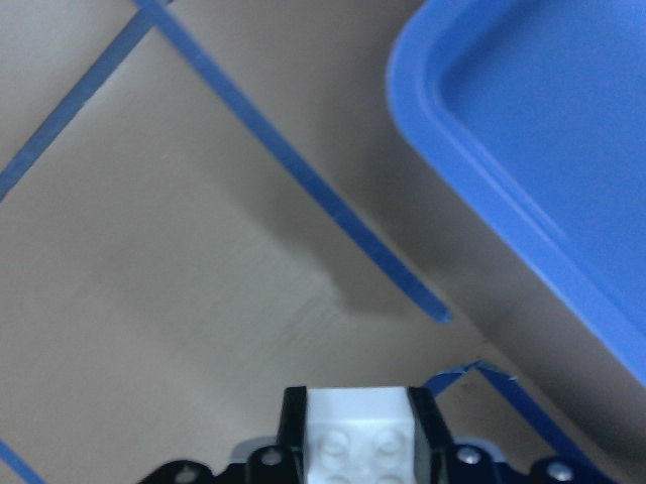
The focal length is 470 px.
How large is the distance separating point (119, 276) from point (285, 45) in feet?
0.49

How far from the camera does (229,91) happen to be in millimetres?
235

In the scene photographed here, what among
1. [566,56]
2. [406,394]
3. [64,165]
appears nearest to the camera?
[406,394]

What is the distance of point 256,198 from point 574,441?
0.695 ft

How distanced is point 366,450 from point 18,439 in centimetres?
25.2

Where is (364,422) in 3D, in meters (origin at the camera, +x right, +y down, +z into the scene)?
(0.011, 0.050, 0.131)

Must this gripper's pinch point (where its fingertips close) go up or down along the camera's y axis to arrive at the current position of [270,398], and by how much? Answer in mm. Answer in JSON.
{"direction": "down", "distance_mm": 29}

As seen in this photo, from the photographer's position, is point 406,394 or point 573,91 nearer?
point 406,394

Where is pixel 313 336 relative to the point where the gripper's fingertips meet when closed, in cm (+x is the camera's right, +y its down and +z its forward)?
(-1.9, -0.8, 9.2)

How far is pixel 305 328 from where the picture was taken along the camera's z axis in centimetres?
25.2

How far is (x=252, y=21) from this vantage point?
229 millimetres

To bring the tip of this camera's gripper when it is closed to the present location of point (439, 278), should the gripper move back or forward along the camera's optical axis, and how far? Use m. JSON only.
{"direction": "forward", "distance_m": 0.080}

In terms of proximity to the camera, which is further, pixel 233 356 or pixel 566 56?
pixel 233 356

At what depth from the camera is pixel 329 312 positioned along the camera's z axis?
0.25m

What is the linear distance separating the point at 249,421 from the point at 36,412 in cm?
12.7

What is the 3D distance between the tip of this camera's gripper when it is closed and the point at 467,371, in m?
0.11

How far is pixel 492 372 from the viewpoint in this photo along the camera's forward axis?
0.25m

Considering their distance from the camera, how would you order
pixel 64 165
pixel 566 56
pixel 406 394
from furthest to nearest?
pixel 64 165
pixel 566 56
pixel 406 394

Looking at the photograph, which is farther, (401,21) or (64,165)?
(64,165)

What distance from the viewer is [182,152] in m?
0.24

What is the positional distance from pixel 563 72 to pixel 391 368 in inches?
6.62

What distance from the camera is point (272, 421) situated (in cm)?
26.2

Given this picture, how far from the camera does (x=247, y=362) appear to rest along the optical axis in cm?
25.8

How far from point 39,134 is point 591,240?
28.7cm

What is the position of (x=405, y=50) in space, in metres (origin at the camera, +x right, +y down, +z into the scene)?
(0.032, -0.079, 0.191)

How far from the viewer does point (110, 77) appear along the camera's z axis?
0.785 feet

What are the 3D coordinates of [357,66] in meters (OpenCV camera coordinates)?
(0.016, -0.087, 0.228)
